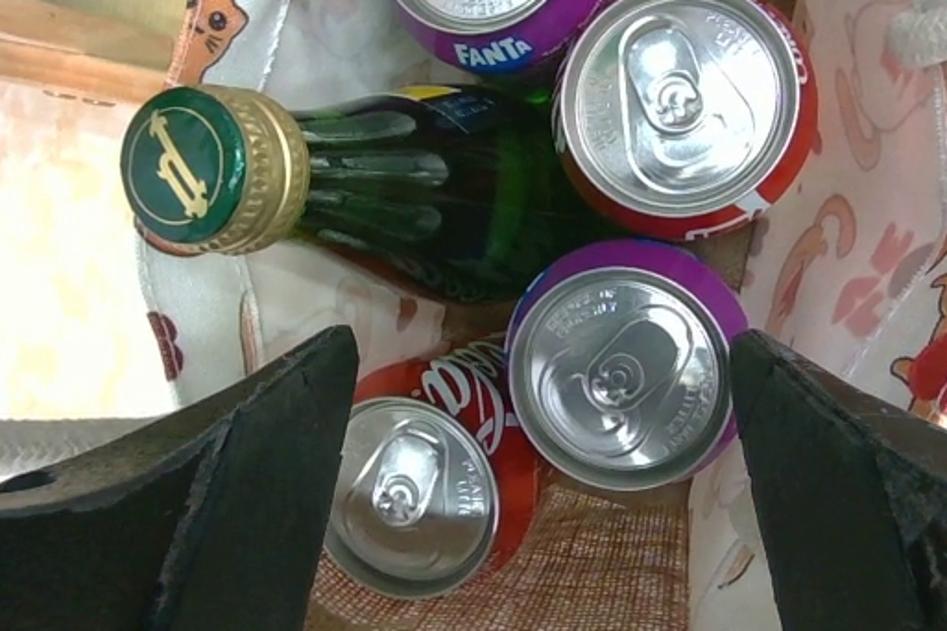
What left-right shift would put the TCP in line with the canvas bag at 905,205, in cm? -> Probably 8.2 centimetres right.
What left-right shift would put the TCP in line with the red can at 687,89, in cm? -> Probably 3.3 centimetres right.
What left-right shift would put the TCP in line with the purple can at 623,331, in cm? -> Probably 1.9 centimetres right.
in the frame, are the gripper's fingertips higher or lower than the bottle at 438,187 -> The gripper's fingertips are lower in the frame.
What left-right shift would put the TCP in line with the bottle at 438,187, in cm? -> Probably 2.5 centimetres left.
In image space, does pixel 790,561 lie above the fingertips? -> No.
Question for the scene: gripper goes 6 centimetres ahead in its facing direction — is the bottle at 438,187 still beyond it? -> No.
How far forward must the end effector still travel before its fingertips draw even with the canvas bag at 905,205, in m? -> 0.033 metres along the approach axis.
